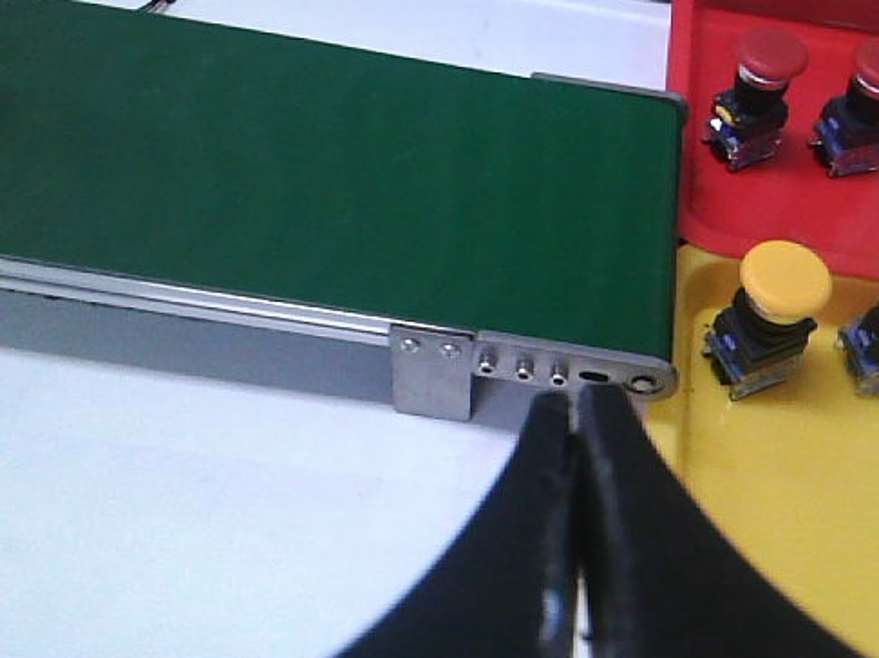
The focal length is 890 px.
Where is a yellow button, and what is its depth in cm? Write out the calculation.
Location: (785, 281)
Endpoints: (767, 242), (804, 316)
Apparent size = sqrt((804 - 767)^2 + (316 - 242)^2) = 83 px
Real size: about 3.6 cm
Depth = focal length * real size / apparent size = 890 * 3.6 / 83 = 38.6 cm
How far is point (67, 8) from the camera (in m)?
0.429
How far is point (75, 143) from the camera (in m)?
0.378
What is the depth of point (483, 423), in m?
0.394
